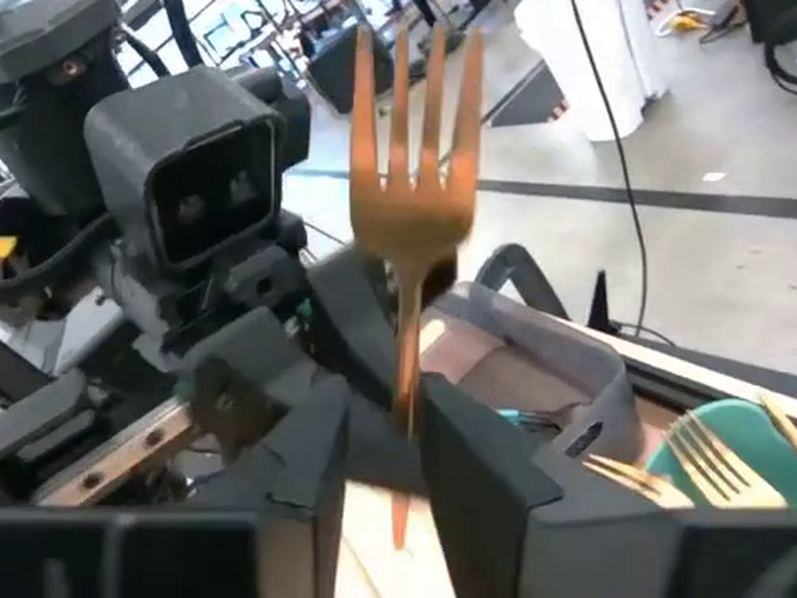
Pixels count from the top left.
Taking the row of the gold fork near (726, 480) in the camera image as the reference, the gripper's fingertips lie above it.
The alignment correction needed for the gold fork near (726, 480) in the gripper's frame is 18 centimeters to the right and 12 centimeters down.
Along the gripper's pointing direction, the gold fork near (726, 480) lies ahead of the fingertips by 12 centimeters.
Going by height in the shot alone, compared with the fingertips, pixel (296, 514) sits lower.
